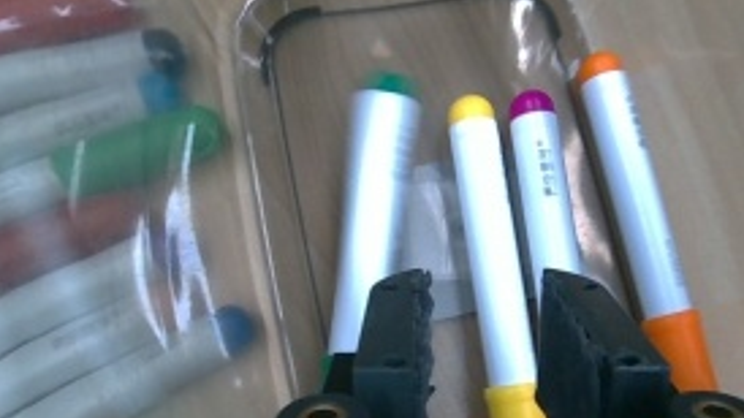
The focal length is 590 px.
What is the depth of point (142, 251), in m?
0.173
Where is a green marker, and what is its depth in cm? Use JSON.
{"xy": [373, 194], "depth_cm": 17.9}
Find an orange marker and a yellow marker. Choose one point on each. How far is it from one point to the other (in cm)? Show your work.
Orange marker: pixel (634, 180), depth ≈ 18.5 cm
Yellow marker: pixel (490, 251), depth ≈ 17.5 cm
Offset across the image ≈ 5.2 cm
Depth offset = 18.5 − 17.5 = 1.0 cm
Straight-line distance = √(offset across the image² + depth offset²) = √(5.2² + 1.0²) = 5.3 cm
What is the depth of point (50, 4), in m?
0.177
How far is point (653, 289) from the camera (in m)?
0.181
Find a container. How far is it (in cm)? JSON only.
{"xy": [267, 33], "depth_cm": 19.8}
